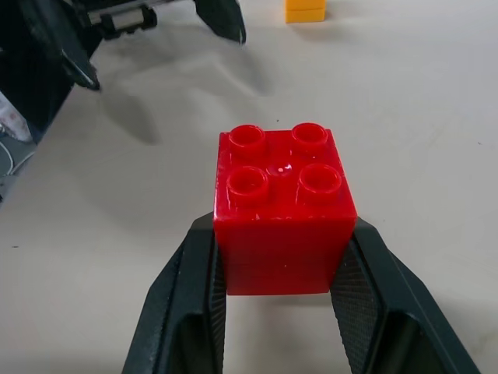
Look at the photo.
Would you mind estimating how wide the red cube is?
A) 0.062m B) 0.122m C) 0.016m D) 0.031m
D)
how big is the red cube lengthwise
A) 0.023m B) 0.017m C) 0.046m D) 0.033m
C)
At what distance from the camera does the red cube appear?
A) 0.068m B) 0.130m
A)
